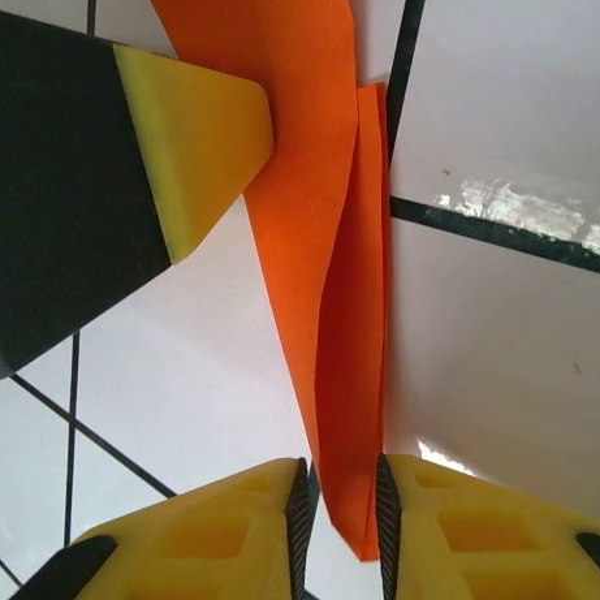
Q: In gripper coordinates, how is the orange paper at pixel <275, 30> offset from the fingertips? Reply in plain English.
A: The fingertips need to go 1.4 cm left, 7.4 cm up and 5.3 cm forward.
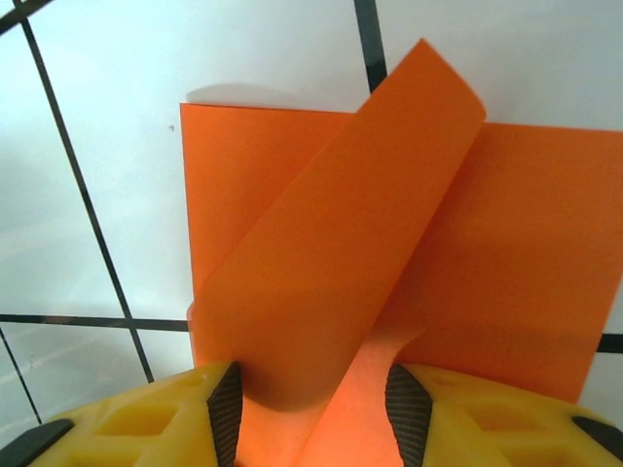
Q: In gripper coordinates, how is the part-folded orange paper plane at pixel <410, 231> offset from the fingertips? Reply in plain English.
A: The fingertips need to go 1.7 cm right, 4.1 cm up and 0.3 cm back.
